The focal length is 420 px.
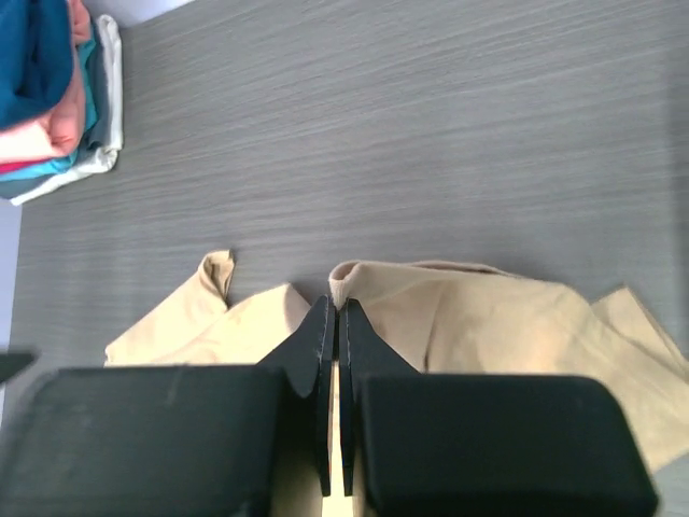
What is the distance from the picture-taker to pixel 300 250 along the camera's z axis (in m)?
0.427

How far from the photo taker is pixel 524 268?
0.332m

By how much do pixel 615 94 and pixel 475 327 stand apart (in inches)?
8.14

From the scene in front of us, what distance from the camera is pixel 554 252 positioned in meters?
0.324

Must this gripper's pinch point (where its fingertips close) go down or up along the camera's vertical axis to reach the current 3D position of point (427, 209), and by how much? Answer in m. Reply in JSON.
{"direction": "up", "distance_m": 0.061}

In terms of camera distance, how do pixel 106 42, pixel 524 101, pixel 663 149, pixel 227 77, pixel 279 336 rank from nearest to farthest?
pixel 663 149
pixel 524 101
pixel 279 336
pixel 227 77
pixel 106 42

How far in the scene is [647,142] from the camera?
0.304 metres

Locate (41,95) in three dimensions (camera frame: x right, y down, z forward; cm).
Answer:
(-34.3, -18.3, 46.9)

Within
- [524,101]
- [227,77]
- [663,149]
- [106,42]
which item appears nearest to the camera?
[663,149]

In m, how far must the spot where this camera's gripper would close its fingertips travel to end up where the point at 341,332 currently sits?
0.040

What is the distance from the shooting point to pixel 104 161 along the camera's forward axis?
0.564 meters

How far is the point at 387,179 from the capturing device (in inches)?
15.46

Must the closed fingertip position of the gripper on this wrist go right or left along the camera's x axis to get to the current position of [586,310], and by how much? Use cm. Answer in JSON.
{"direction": "right", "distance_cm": 17.8}

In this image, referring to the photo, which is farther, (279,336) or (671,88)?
(279,336)

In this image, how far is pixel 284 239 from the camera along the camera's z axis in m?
0.437

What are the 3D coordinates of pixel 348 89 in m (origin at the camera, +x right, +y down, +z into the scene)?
(0.002, -0.168, 0.421)

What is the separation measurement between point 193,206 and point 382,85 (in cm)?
25.9

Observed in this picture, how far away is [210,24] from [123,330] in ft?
1.312

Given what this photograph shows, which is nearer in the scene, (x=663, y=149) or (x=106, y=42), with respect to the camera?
(x=663, y=149)

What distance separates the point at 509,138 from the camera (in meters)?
0.347

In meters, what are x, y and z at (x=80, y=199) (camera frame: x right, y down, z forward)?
(-0.385, -0.084, 0.605)

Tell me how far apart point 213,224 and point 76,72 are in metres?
0.258

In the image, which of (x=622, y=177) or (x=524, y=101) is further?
(x=524, y=101)

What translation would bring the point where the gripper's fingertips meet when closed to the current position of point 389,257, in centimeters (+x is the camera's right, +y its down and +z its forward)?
(4.2, -1.8, 23.5)

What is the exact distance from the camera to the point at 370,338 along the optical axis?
0.336 feet

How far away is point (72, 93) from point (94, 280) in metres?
0.240

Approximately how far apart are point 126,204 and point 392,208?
376 mm
